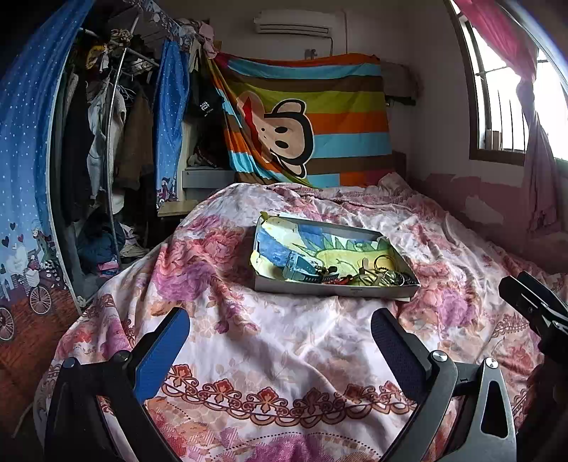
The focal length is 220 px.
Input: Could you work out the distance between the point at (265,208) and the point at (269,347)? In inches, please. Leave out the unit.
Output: 18.9
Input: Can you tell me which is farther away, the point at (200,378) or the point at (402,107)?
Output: point at (402,107)
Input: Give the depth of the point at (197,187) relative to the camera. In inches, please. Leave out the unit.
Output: 56.1
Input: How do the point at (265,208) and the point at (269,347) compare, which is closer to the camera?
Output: point at (269,347)
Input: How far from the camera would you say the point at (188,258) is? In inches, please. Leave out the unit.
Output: 16.6
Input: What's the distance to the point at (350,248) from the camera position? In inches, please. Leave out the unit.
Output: 21.4
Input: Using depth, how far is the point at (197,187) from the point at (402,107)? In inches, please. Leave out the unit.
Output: 79.4
